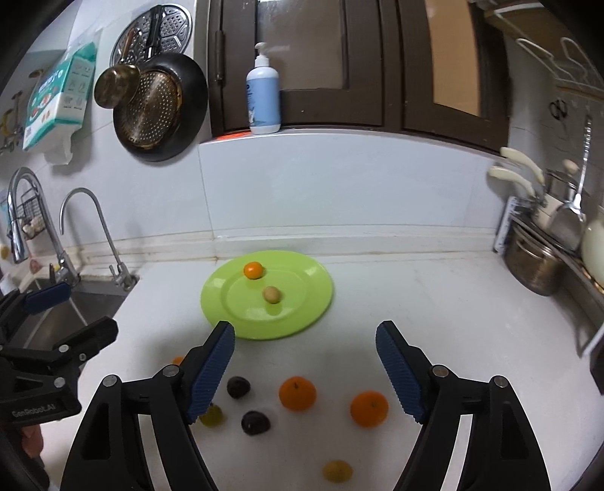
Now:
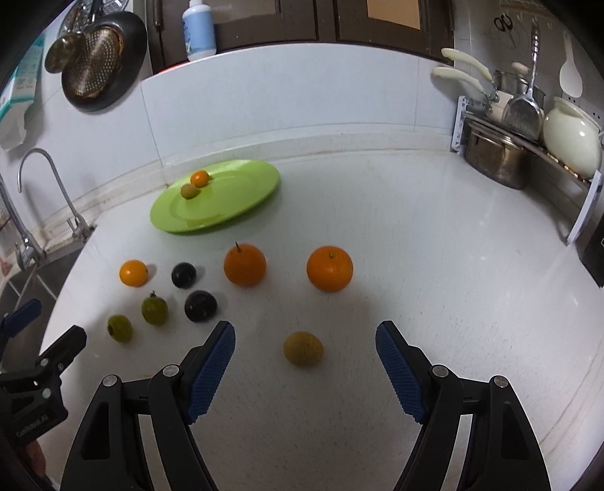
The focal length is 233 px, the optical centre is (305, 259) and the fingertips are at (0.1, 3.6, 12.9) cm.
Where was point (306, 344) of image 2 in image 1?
[341, 471]
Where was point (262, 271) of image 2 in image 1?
[312, 401]
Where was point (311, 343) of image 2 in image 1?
[345, 471]
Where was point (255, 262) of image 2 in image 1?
[308, 395]
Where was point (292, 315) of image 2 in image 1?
[332, 441]
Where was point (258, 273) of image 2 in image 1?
[308, 403]
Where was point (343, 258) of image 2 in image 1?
[382, 404]
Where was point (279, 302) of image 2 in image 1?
[322, 428]
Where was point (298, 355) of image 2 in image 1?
[333, 477]
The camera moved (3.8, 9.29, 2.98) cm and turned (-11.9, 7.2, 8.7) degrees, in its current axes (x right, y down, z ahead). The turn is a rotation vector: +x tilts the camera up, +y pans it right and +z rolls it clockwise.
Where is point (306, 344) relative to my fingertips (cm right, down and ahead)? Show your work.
Match in image 1: (341, 471)
Lens distortion: too large to triangulate
Depth ≈ 15.2 cm
Right of the camera ≈ 0.1 cm
Down from the camera ≈ 5.8 cm
Offset = (right, down, depth) − fingertips = (0.1, 5.8, 15.2) − (0.1, 3.6, 12.9) = (0.0, 2.2, 2.3) cm
Is that point where the fingertips would close? no
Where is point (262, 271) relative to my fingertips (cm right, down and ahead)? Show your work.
Match in image 1: (312, 401)
Lens distortion: too large to triangulate
Depth ≈ 21.1 cm
Right of the camera = (x − centre x) × depth / focal length = (262 − 305) × 21.1 / 233 = -3.9 cm
Down from the camera = (y − centre y) × depth / focal length = (271 − 259) × 21.1 / 233 = 1.1 cm
Offset = (right, down, depth) − fingertips = (-3.9, 1.1, 21.1) − (0.1, 3.6, 12.9) = (-4.0, -2.5, 8.2) cm
Is that point where the fingertips would close? no
